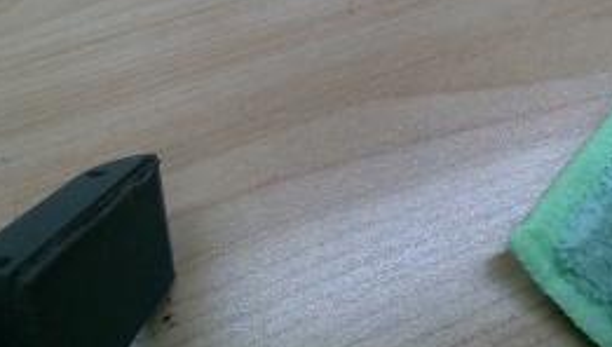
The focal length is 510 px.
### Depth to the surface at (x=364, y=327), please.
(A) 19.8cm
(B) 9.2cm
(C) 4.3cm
B

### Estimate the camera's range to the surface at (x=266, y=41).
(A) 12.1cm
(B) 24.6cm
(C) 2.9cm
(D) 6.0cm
A

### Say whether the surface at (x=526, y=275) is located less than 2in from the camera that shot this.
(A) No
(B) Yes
A

